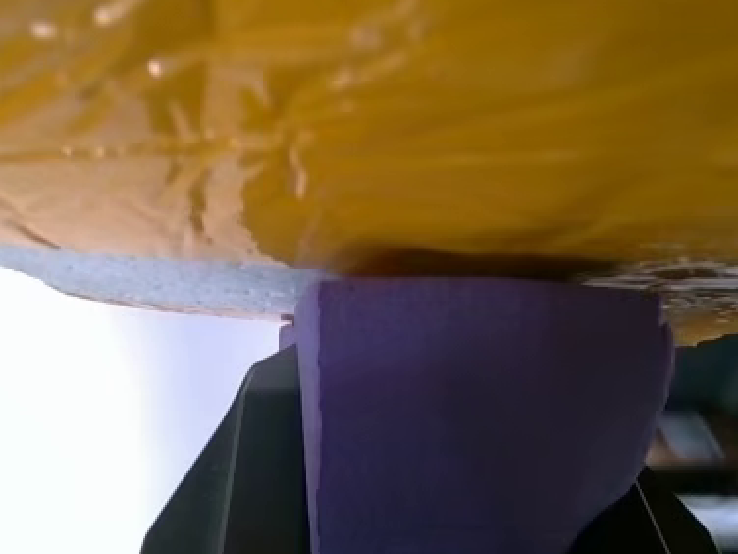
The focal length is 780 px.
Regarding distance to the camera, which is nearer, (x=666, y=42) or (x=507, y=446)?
(x=666, y=42)

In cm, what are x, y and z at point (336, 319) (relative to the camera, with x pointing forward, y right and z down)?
(5.6, -0.2, 0.3)

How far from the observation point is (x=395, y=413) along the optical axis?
57mm

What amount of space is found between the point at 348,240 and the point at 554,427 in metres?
0.022

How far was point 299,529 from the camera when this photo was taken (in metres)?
0.060

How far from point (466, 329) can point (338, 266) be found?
0.038 ft

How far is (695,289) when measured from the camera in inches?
2.75

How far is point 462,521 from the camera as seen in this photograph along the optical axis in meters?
0.060

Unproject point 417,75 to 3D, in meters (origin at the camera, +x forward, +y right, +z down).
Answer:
(0.042, 0.003, -0.011)

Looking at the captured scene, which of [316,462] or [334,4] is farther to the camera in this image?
[316,462]

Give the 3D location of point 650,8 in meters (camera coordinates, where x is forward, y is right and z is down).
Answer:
(0.037, 0.013, -0.012)

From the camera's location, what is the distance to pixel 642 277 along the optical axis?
6.5 centimetres

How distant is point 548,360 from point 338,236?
0.019 meters

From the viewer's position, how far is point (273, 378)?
0.071m

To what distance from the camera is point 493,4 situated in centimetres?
3.7

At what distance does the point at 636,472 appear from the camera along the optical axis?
6.7 centimetres

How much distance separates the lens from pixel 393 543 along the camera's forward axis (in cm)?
6.0

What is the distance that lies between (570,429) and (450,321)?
0.014 metres

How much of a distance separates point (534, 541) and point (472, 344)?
0.018m

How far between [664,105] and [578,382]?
0.97 inches

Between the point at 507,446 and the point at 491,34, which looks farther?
the point at 507,446
